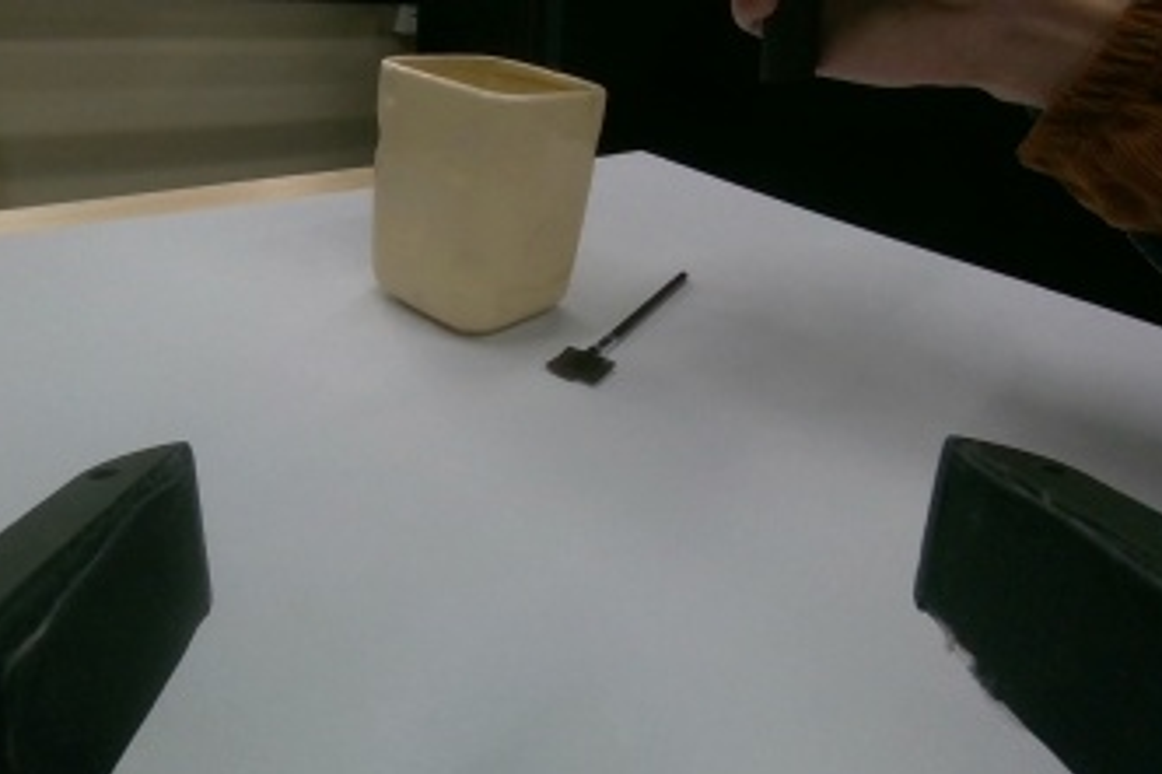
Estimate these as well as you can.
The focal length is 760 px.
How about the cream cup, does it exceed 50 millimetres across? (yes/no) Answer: Yes.
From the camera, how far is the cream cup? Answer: 318 millimetres.
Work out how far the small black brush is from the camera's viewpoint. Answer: 381 millimetres.
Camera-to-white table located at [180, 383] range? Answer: 300 millimetres.
